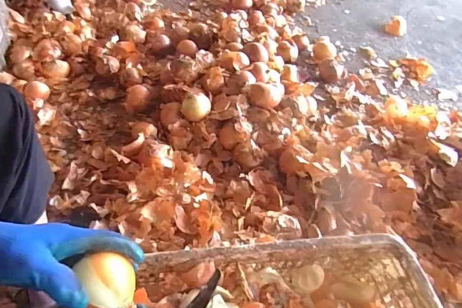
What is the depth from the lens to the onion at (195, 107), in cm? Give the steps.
Edge pixels: (180, 107), (211, 107)
Real size across the view ≈ 8.1 cm
Size in pixels = 211 − 180 = 31 px
Focal length ≈ 340 px
Distance from the camera = focal length × real size ÷ size in pixels = 340 × 8.1 ÷ 31 = 88.8 cm
